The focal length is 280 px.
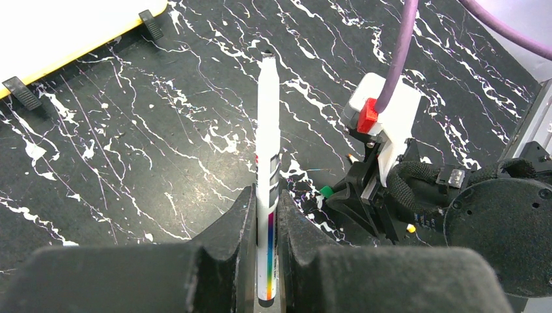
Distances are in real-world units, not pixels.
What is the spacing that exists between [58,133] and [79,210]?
0.279ft

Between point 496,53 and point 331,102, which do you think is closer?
point 331,102

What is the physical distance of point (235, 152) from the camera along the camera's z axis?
0.34m

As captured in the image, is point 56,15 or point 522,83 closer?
point 56,15

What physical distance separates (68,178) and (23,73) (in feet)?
0.35

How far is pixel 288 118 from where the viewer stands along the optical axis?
0.37 m

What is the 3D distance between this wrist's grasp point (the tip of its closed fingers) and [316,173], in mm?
219

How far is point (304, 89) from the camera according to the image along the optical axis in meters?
0.39

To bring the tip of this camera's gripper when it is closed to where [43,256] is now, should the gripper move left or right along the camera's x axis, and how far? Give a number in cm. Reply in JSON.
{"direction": "left", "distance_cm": 2.6}

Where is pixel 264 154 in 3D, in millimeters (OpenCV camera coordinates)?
(-3, -2, 113)

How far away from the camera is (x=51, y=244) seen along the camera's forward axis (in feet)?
0.87

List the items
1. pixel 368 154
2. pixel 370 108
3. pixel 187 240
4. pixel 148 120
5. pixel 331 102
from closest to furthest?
1. pixel 370 108
2. pixel 368 154
3. pixel 187 240
4. pixel 148 120
5. pixel 331 102

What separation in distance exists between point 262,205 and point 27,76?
29.0 cm

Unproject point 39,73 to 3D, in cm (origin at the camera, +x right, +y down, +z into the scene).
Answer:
(-22.7, -8.4, 27.2)

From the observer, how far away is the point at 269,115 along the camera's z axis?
10.8 centimetres

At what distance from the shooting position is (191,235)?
0.988 ft

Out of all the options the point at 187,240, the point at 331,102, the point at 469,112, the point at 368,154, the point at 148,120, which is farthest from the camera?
the point at 469,112

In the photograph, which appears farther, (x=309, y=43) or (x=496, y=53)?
(x=496, y=53)

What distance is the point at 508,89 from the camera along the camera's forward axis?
0.51 metres

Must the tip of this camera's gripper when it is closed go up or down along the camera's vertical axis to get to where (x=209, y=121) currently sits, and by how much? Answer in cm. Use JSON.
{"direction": "up", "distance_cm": 6.4}

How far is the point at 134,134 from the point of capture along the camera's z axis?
0.31 m

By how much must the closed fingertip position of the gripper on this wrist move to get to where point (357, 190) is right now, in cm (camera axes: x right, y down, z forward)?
(7.9, 0.9, 10.1)

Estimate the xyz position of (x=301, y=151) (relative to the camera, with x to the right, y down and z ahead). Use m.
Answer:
(0.039, -0.010, 0.362)

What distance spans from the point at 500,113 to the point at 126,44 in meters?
0.59

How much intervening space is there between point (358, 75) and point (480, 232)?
0.32 meters

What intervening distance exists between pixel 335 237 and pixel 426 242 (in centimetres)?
12.4

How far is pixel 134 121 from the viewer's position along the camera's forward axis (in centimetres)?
31.4
